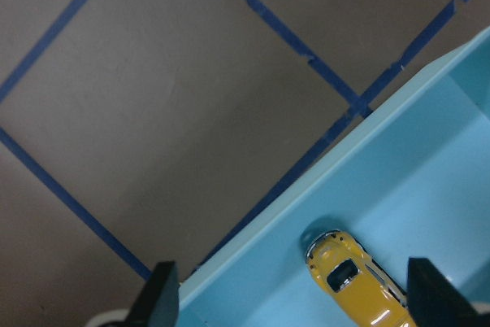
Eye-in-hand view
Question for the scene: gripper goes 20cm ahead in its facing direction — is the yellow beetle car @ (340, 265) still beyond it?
no

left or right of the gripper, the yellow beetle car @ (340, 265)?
right

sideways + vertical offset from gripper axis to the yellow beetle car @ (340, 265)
4.8cm to the right and 5.7cm down

